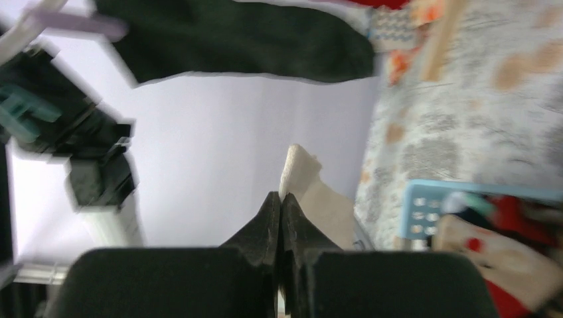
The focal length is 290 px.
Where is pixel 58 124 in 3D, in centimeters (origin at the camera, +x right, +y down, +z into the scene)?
(-20.9, -3.5, 26.3)

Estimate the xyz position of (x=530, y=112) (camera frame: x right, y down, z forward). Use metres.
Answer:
(0.232, -0.046, 0.266)

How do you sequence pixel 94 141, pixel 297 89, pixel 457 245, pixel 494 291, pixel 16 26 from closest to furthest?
pixel 494 291
pixel 457 245
pixel 16 26
pixel 94 141
pixel 297 89

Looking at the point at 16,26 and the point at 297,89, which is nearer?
the point at 16,26

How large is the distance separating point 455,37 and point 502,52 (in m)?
0.105

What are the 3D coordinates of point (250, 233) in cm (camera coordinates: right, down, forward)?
(-1.0, 2.2, 8.9)

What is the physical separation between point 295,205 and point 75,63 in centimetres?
81.6

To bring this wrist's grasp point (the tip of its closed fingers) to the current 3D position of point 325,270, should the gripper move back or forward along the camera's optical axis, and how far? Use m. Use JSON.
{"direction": "back", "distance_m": 0.117}

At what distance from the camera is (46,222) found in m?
0.796

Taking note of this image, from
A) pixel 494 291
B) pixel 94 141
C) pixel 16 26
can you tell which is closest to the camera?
pixel 494 291

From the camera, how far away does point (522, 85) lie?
0.916ft

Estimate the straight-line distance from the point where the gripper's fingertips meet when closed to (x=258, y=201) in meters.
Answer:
0.654

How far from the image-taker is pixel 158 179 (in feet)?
2.532

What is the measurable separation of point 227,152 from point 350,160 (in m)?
0.327

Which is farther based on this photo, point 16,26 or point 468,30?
point 468,30

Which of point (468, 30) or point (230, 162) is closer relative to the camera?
point (468, 30)

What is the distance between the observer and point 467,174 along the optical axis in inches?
13.36

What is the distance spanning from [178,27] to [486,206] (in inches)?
11.49

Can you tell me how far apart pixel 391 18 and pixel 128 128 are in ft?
1.457

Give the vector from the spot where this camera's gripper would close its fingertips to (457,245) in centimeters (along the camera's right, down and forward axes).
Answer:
(12.1, 3.9, 4.8)

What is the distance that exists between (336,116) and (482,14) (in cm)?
40.6

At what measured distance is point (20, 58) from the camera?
0.238 metres

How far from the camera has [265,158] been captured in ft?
2.497

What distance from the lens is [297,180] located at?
0.482ft

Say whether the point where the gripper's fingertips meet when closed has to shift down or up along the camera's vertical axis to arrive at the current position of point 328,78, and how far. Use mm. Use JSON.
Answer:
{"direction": "up", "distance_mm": 93}

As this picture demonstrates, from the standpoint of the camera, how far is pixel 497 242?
176 millimetres

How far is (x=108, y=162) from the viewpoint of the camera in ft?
1.224
